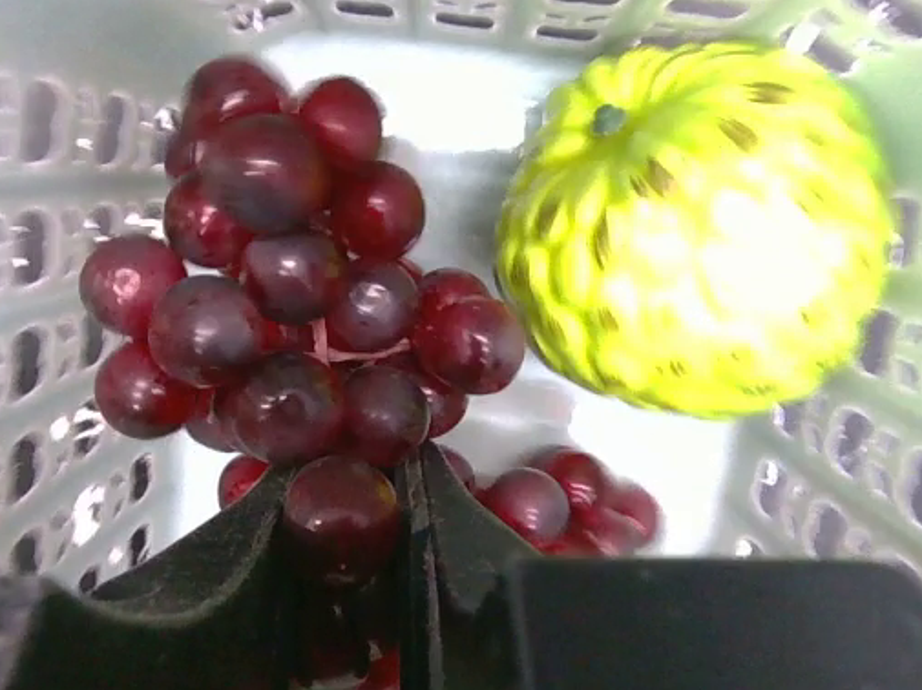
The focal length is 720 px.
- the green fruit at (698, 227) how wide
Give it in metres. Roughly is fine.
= 0.07
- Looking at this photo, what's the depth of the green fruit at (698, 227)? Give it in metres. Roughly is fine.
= 0.11
